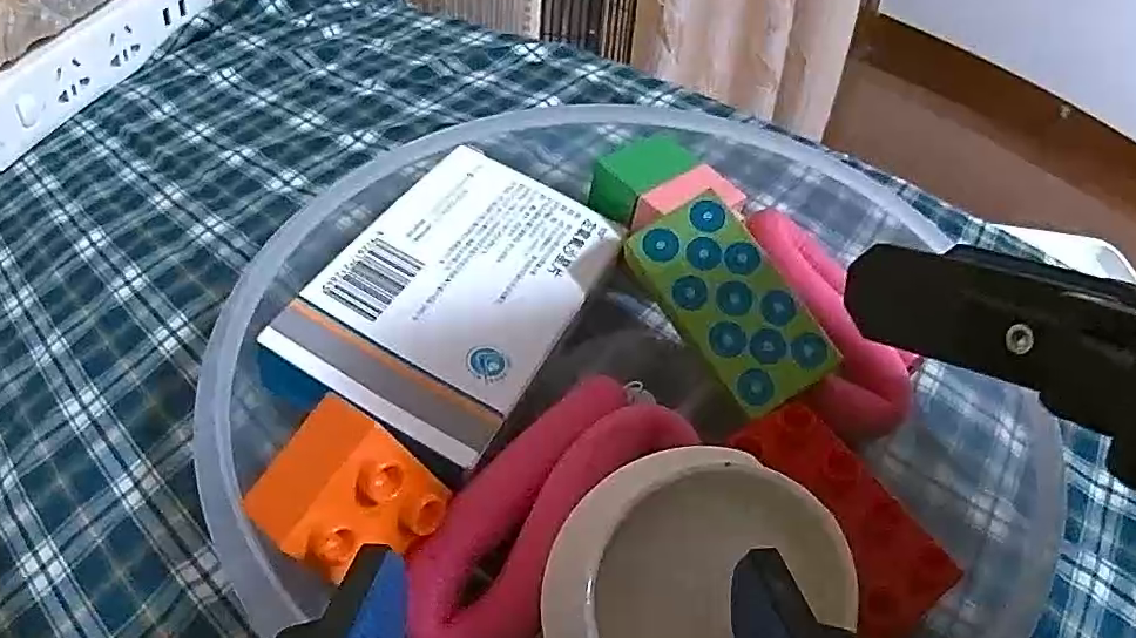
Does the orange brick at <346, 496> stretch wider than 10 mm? Yep.
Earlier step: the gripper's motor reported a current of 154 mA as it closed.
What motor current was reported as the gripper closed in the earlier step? The reported motor current was 154 mA.
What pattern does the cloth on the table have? Plaid checks
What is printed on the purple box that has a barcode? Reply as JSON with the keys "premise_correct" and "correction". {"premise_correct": false, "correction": "The box with the barcode is mostly white, not purple, and has small dark text printed on it."}
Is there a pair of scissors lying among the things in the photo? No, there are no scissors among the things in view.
